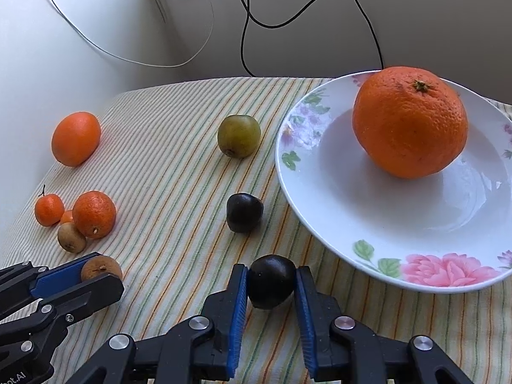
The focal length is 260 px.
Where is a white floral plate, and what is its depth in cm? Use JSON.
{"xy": [458, 228], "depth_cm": 11.8}
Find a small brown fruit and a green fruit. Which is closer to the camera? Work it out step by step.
Small brown fruit: pixel (99, 265), depth ≈ 13.1 cm
Green fruit: pixel (239, 135), depth ≈ 18.3 cm
Comparison: 13.1 < 18.3
Closer to the camera: small brown fruit
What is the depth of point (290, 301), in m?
0.127
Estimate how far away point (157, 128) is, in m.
0.261
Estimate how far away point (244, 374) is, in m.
0.105
